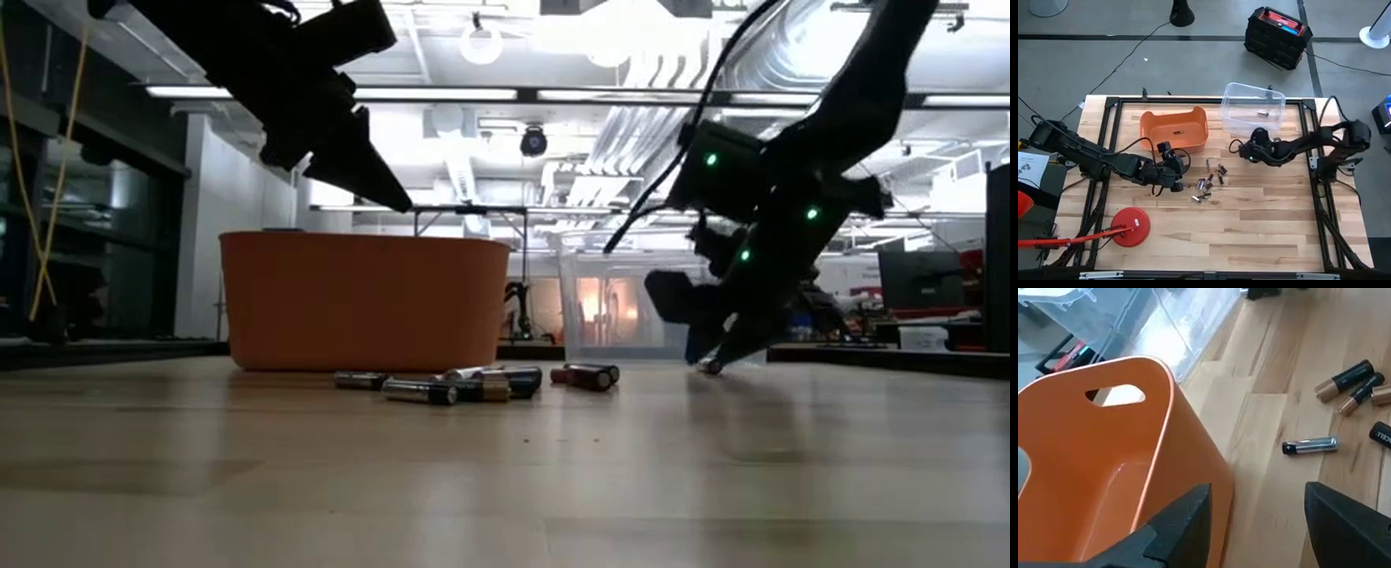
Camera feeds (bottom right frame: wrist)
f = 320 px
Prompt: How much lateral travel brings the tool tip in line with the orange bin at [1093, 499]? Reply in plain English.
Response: Roughly 155 mm left.

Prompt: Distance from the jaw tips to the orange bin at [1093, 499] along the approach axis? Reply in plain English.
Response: It's 192 mm.

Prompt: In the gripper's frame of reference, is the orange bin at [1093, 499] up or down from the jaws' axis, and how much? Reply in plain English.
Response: 112 mm down relative to the gripper axis.

